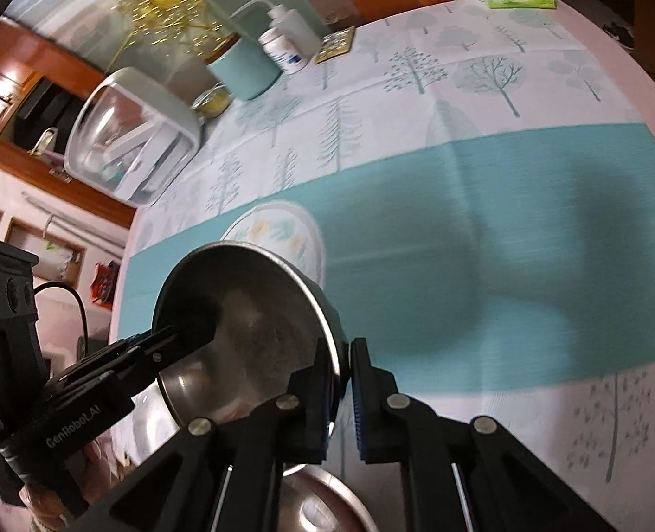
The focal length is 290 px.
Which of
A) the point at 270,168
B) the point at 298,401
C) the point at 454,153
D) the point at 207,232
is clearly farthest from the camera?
the point at 207,232

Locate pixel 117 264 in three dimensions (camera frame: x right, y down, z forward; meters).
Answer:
(-1.216, -0.016, 1.313)

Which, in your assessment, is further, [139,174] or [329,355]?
[139,174]

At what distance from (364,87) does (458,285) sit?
0.983ft

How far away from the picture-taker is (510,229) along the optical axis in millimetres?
194

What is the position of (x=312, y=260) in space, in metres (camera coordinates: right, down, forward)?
(-0.015, -0.006, 0.289)

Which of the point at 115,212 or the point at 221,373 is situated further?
the point at 115,212

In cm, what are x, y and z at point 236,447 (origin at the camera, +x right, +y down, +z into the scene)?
(-2.5, 4.8, 6.1)

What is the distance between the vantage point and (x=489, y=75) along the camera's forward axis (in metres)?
0.24

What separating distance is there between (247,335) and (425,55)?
40.9 cm

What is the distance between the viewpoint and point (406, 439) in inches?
2.47

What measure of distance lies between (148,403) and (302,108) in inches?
20.94

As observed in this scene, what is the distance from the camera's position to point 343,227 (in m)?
0.28

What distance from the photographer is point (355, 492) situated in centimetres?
19.1

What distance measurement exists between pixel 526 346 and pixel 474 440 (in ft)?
0.50

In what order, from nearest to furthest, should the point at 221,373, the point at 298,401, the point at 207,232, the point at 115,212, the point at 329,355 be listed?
the point at 298,401
the point at 329,355
the point at 221,373
the point at 207,232
the point at 115,212

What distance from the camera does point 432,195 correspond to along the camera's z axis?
0.24 meters

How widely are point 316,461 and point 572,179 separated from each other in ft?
0.90

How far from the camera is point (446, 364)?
19.3 centimetres

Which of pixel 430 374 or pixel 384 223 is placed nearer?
pixel 430 374

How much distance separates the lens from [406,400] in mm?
75

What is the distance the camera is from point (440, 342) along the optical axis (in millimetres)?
201

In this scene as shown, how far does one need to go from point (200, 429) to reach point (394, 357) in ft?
0.59
